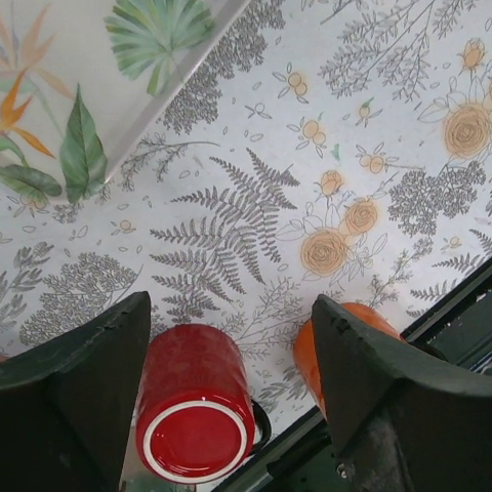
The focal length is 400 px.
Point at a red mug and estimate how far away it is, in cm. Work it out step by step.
Pixel: (199, 415)
Edge pixels: (136, 428), (245, 381)
Span in pixels = sqrt((245 - 136)^2 + (428 - 381)^2) = 119 px
Actual span ≈ 8.2 cm
Distance = focal length * actual span / span in pixels = 400 * 8.2 / 119 = 27.6 cm
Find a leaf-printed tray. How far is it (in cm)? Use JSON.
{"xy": [44, 91], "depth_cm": 26.4}
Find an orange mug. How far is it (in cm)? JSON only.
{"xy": [304, 345], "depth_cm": 33.7}
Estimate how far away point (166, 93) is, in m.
0.27
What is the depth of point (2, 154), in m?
0.27
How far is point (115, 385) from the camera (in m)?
0.11
